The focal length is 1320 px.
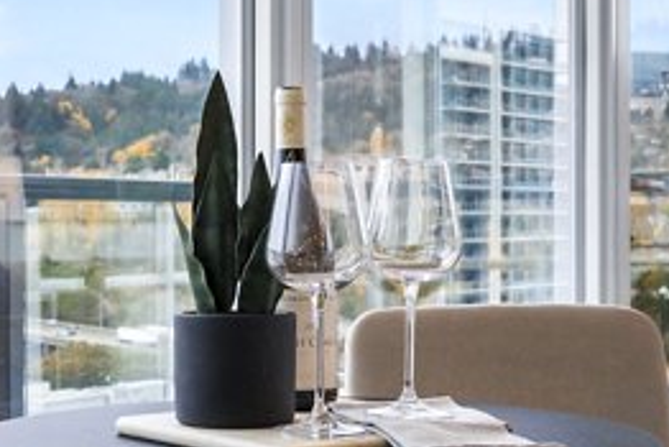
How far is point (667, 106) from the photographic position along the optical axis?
3040mm

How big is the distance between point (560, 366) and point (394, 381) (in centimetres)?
26

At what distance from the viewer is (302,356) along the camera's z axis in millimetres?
1358

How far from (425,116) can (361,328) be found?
685 millimetres

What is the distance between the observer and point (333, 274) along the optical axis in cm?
124

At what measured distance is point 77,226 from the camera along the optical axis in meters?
1.79

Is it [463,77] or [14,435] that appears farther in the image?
[463,77]

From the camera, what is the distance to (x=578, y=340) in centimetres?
184

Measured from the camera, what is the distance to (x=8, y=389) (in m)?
1.68

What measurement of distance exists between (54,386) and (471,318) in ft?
1.86

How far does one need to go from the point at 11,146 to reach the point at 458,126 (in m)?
0.95

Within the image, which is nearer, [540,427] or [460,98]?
[540,427]

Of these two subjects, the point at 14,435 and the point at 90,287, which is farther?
the point at 90,287

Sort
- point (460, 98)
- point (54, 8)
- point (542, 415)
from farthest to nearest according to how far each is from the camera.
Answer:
point (460, 98) → point (54, 8) → point (542, 415)

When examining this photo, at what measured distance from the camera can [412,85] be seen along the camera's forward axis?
7.43ft

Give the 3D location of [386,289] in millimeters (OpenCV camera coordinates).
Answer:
(84, 109, 2182)

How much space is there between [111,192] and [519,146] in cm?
101

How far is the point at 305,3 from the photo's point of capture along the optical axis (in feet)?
6.59

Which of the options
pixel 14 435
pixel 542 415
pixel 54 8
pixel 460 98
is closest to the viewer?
pixel 14 435

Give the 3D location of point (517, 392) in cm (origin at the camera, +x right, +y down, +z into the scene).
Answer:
(24, 23, 180)

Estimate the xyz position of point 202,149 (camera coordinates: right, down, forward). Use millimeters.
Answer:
(-129, -73, 1298)

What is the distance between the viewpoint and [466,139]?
2426 mm

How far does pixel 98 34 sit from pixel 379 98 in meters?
0.54
